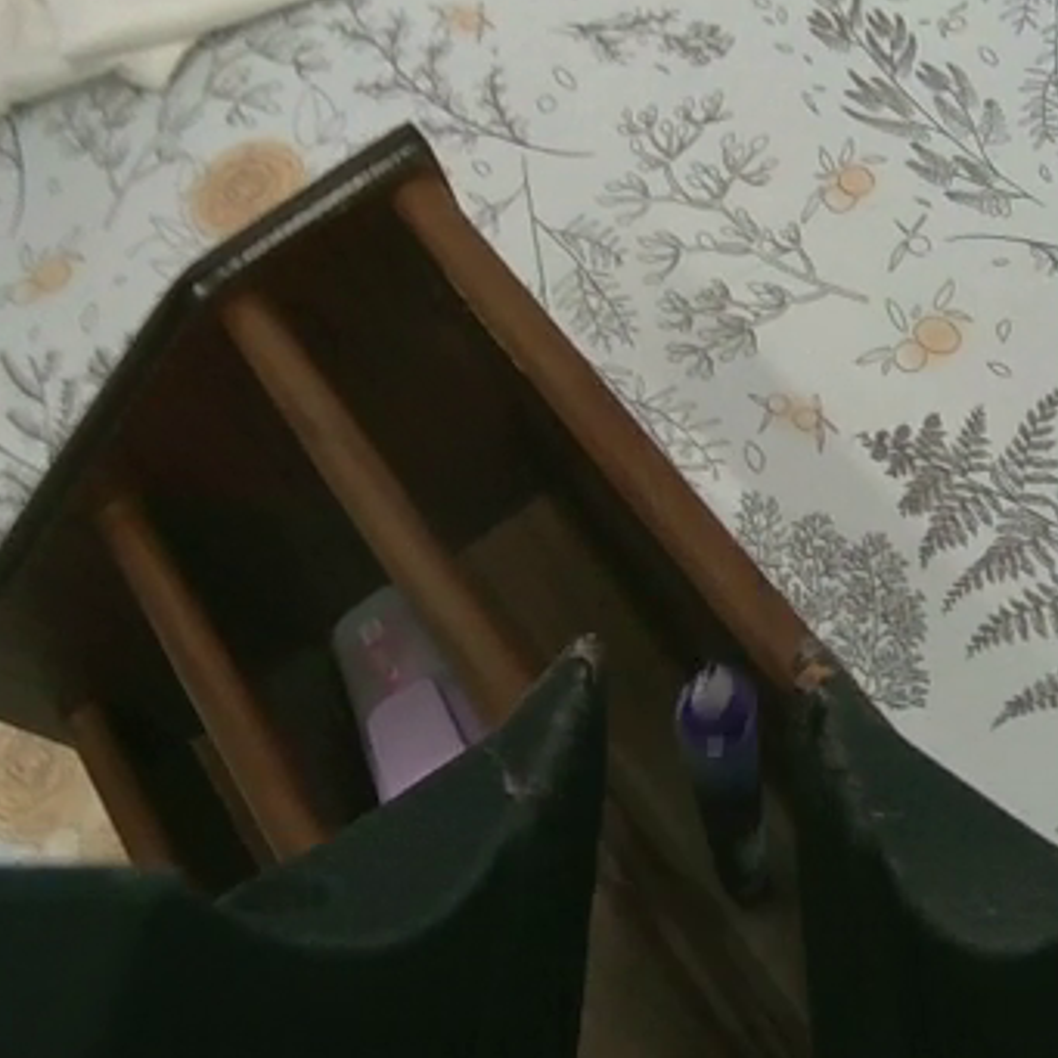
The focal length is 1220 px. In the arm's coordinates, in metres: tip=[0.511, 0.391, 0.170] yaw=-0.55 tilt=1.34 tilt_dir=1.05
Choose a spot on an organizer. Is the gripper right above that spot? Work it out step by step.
Organizer: at (249, 482)
Spot straight below the gripper: (772, 881)
Gap right in the picture: about -0.092 m
Gap up in the picture: about 0.058 m
Picture right, in the arm's axes = (cos(yaw), sin(yaw)) = (cos(-0.55), sin(-0.55)) = (0.853, -0.523)
Picture up, in the arm's axes = (-sin(yaw), cos(yaw)) = (0.523, 0.853)
Move = gap right * picture right + gap up * picture up = -0.092 * (0.853, -0.523) + 0.058 * (0.523, 0.853) = (-0.048, 0.098) m
New position = tip + move = (0.511, 0.391) + (-0.048, 0.098) = (0.463, 0.489) m
Distance to move = sqrt((-0.048)^2 + 0.098^2) = 0.109 m
Lined up (within 0.02 m)? 0.109 >= 0.02, so no
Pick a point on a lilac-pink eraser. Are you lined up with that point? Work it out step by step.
Lilac-pink eraser: at (414, 736)
Spot straight below the gripper: (772, 881)
Gap right in the picture: about -0.054 m
Gap up in the picture: about 0.007 m
Picture right, in the arm's axes = (cos(yaw), sin(yaw)) = (cos(-0.55), sin(-0.55)) = (0.853, -0.523)
Picture up, in the arm's axes = (-sin(yaw), cos(yaw)) = (0.523, 0.853)
Move = gap right * picture right + gap up * picture up = -0.054 * (0.853, -0.523) + 0.007 * (0.523, 0.853) = (-0.042, 0.034) m
New position = tip + move = (0.511, 0.391) + (-0.042, 0.034) = (0.469, 0.425) m
Distance to move = sqrt((-0.042)^2 + 0.034^2) = 0.054 m
Lined up (within 0.02 m)? 0.054 >= 0.02, so no
